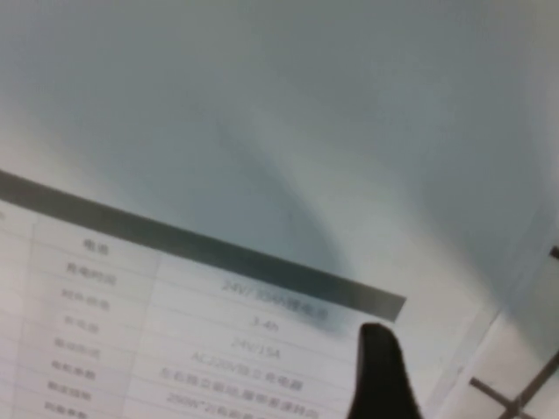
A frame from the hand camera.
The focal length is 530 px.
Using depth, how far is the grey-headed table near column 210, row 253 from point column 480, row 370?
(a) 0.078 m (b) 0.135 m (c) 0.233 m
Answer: a
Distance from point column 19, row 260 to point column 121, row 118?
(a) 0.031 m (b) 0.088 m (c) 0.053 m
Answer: c
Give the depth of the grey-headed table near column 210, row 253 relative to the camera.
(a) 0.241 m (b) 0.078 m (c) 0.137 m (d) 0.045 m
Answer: c
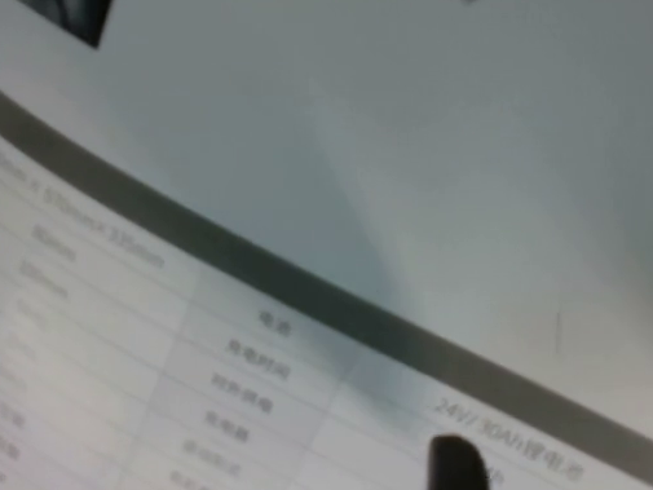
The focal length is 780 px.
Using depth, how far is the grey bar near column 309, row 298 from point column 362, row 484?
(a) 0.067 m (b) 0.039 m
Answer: b
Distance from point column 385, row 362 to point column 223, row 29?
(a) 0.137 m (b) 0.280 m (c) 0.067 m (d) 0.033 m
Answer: c
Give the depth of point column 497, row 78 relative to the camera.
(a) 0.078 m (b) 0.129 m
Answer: b
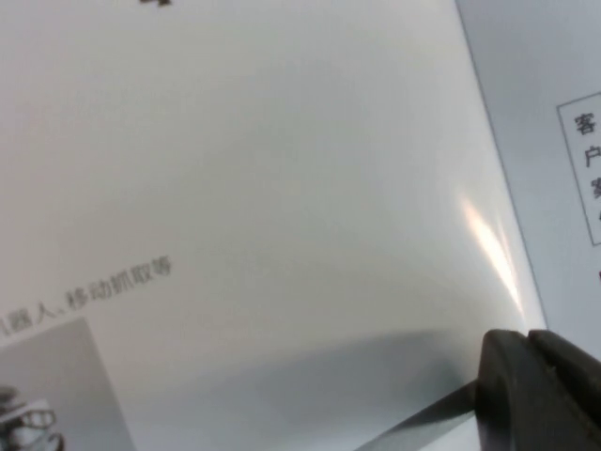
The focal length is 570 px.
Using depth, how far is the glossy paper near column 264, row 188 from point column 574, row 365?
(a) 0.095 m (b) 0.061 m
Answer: b
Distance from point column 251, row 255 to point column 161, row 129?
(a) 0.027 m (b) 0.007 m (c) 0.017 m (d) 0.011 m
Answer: a
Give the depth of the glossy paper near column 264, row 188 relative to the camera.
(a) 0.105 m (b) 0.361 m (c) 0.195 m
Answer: a
